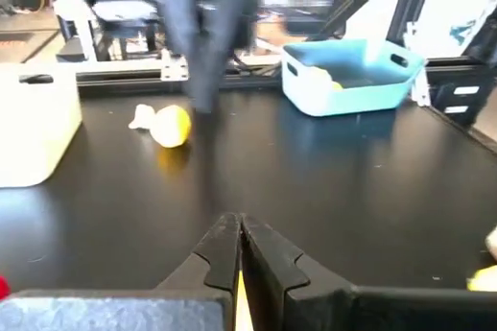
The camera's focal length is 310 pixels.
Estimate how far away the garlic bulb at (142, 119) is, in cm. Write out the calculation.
Real span ≈ 3.8 cm
Edge pixels: (138, 129), (148, 105)
Span in the image = sqrt((148 - 138)^2 + (129 - 105)^2) = 26 px
Depth = focal length * real span / span in the image = 310 * 3.8 / 26 = 45.3 cm
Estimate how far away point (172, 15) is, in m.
0.208
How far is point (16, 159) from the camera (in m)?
0.345
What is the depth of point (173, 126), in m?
0.411
